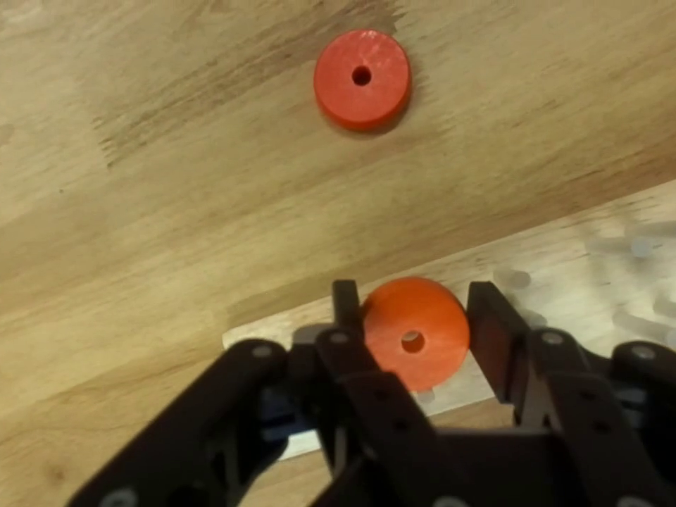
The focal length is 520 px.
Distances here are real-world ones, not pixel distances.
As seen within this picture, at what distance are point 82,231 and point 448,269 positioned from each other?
0.503 ft

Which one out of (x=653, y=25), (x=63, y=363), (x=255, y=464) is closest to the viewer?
(x=255, y=464)

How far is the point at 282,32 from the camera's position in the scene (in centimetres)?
20.8

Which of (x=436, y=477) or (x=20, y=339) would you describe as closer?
(x=436, y=477)

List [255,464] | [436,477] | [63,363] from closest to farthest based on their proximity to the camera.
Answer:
[436,477], [255,464], [63,363]

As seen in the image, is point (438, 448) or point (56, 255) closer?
point (438, 448)

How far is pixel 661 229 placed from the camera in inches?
7.38

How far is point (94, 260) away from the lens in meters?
0.216

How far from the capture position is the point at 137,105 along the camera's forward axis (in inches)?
8.42

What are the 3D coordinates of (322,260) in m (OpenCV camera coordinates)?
(-0.006, 0.003, 0.207)

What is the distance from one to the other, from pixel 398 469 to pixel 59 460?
0.652ft

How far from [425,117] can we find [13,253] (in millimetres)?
183

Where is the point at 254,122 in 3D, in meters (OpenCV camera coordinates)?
(-0.034, -0.054, 0.209)

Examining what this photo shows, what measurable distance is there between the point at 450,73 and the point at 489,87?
0.052 ft

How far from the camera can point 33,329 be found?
218mm

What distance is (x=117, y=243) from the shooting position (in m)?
0.215

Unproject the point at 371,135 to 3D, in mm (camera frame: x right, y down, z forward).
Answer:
(13, -47, 205)

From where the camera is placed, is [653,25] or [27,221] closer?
[653,25]

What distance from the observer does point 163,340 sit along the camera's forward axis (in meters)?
0.213

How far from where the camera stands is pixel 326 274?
207mm

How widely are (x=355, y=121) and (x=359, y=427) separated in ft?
0.438

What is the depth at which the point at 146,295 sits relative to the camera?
21.4 centimetres

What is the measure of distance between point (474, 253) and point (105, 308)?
153 mm
